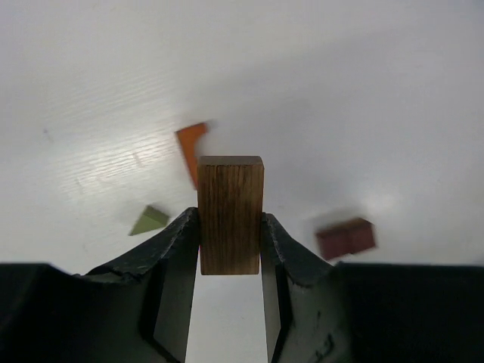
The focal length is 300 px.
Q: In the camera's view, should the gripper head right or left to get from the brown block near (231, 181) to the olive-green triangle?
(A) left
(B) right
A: A
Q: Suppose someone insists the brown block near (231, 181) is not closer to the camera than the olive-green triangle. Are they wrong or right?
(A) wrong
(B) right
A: A
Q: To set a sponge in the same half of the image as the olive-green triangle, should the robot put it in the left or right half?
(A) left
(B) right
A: A
